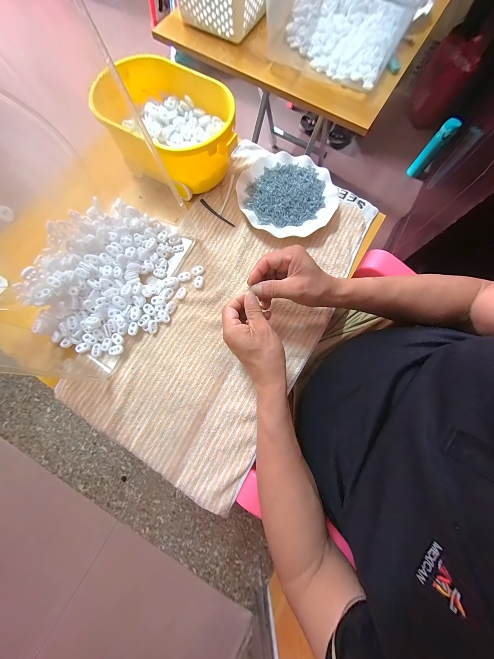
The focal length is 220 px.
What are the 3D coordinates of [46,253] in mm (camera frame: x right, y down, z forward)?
(-302, -114, 328)

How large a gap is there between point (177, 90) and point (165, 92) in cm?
2.5

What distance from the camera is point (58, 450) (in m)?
0.789

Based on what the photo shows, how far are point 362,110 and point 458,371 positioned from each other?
62.4 cm

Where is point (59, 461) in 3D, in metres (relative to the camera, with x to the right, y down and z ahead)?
(-0.670, 0.472, 0.778)

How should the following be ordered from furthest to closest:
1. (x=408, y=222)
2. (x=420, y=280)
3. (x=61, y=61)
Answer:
(x=61, y=61)
(x=408, y=222)
(x=420, y=280)

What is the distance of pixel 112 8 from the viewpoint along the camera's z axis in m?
1.400

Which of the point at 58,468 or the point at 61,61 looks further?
the point at 61,61

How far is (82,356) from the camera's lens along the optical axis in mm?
356

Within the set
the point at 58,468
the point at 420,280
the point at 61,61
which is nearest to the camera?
the point at 420,280

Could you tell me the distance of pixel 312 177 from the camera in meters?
0.422

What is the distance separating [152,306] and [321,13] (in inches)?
33.06

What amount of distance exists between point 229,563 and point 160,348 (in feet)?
2.627

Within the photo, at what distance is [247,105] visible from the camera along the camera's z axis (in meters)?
1.152

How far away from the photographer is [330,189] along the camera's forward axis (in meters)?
0.425

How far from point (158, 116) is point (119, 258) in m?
0.277

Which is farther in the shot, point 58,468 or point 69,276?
point 58,468

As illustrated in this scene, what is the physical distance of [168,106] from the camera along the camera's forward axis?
0.407 meters

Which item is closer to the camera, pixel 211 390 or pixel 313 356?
pixel 211 390

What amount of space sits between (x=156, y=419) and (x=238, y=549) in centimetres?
69.3

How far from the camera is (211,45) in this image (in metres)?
0.539

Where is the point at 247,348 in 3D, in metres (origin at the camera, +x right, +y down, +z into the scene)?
(0.000, 0.024, 0.270)

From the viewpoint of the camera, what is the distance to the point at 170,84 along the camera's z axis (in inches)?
15.43
